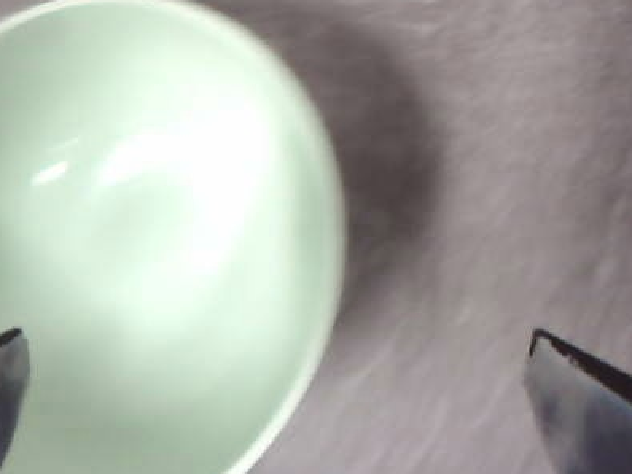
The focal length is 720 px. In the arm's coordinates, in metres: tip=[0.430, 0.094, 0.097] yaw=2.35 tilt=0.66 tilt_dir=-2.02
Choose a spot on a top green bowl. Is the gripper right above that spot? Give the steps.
Top green bowl: at (107, 178)
Where the gripper would land: (348, 361)
Offset right in the image ≈ -0.072 m
Offset up in the image ≈ 0.056 m
Image right, in the arm's axes = (cos(yaw), sin(yaw)) = (cos(2.35), sin(2.35)) = (-0.703, 0.711)
Image up, in the arm's axes = (-sin(yaw), cos(yaw)) = (-0.711, -0.703)
Move = offset right × image right + offset up × image up = -0.072 × (-0.703, 0.711) + 0.056 × (-0.711, -0.703) = (0.011, -0.091) m
Target = tip + move = (0.430, 0.094) + (0.011, -0.091) = (0.441, 0.003) m
Length of the move = √(0.011² + (-0.091)²) = 0.092 m
Lined up (within 0.02 m)? 0.092 ≥ 0.02, so no
